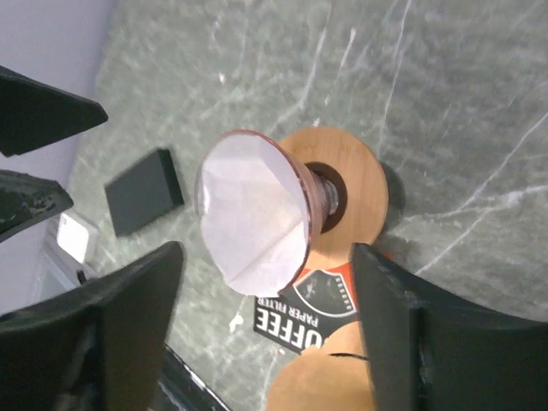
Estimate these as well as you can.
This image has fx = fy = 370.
Q: Point (537, 296) — depth in cm? Roughly is fine.
A: approximately 34 centimetres
Q: point (47, 289) further from lens than point (27, 222)
Answer yes or no.
A: yes
Q: Determine whether point (336, 95) is positioned at a distance of less than 20 centimetres from the camera. Answer yes or no.
A: no
Q: Camera distance of point (396, 122) in cm? Roughly is fine.
A: approximately 41 centimetres
Q: How much more remote from the camera is point (11, 167) than point (455, 151) in cm? Roughly is fine.
A: approximately 34 centimetres
